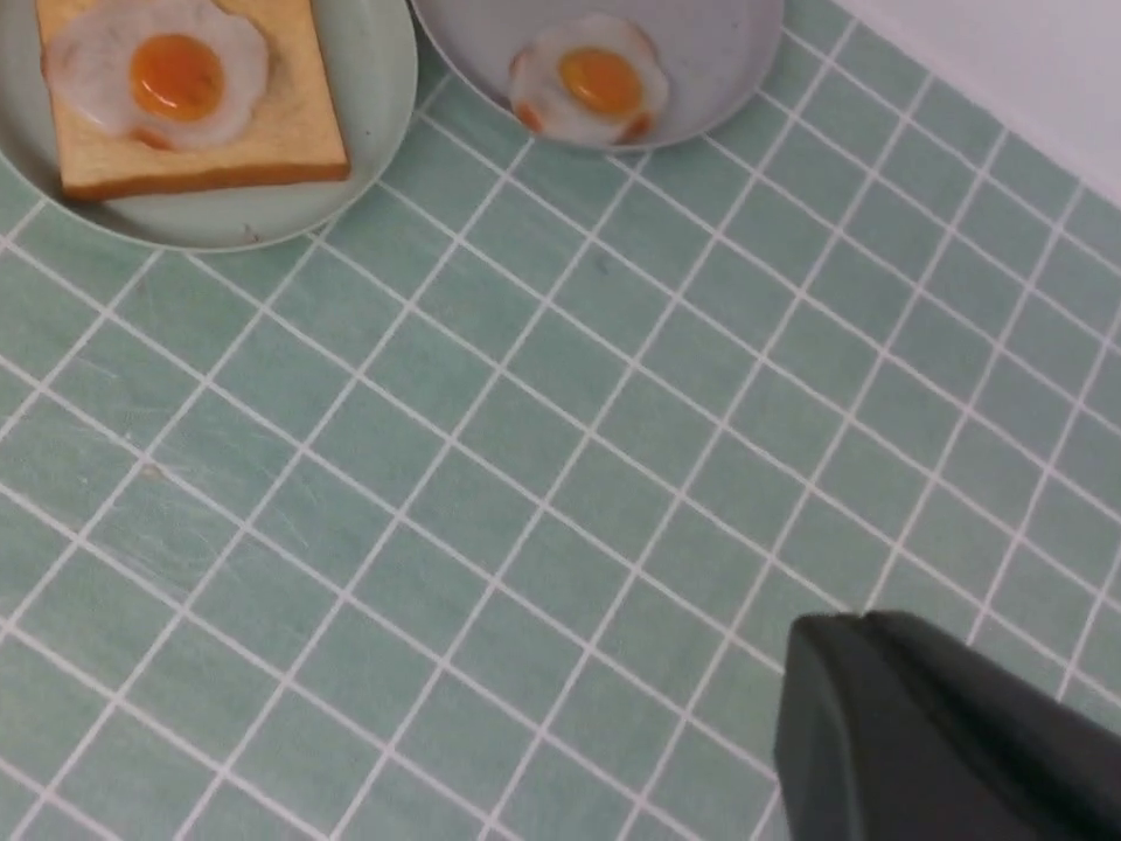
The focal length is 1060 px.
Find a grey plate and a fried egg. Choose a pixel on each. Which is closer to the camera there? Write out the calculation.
Grey plate: pixel (717, 36), depth ≈ 52.4 cm
Fried egg: pixel (157, 62), depth ≈ 43.5 cm
Comparison: 43.5 < 52.4
Closer to the camera: fried egg
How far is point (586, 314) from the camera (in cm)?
48.1
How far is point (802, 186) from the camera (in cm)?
52.1
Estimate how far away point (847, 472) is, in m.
0.486
